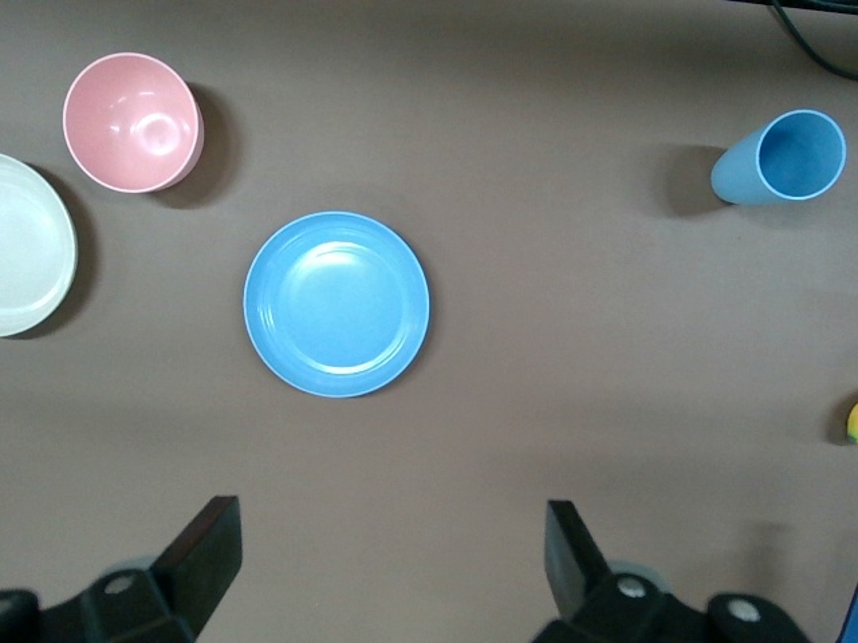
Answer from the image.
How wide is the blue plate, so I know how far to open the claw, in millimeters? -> 201
